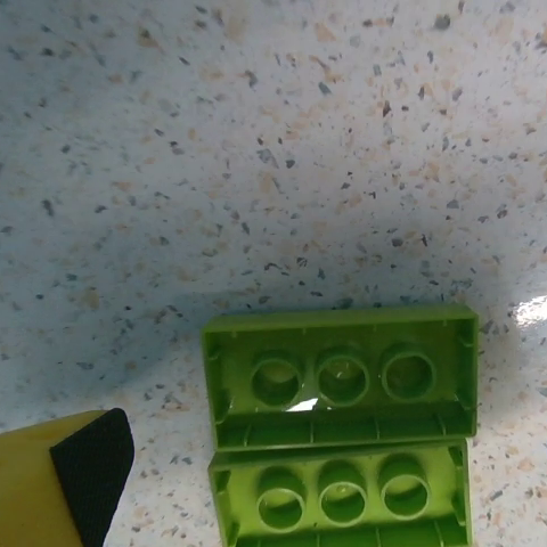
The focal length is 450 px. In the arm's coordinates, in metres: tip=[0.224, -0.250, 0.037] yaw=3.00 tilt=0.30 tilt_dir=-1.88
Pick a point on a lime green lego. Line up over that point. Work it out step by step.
Lime green lego: at (383, 495)
Spot straight below the gripper: (339, 404)
Error right in the picture: about 0.012 m
Error up in the picture: about -0.026 m
Picture right, in the arm's axes = (cos(yaw), sin(yaw)) = (cos(3.00), sin(3.00)) = (-0.990, 0.141)
Picture up, in the arm's axes = (-sin(yaw), cos(yaw)) = (-0.141, -0.990)
Move = error right * picture right + error up * picture up = 0.012 * (-0.990, 0.141) + (-0.026) * (-0.141, -0.990) = (-0.008, 0.027) m
Target = tip + move = (0.224, -0.250) + (-0.008, 0.027) = (0.216, -0.223) m
Distance to move = sqrt((-0.008)^2 + 0.027^2) = 0.028 m
Lined up before the move (within 0.02 m)? 0.028 >= 0.02, so no
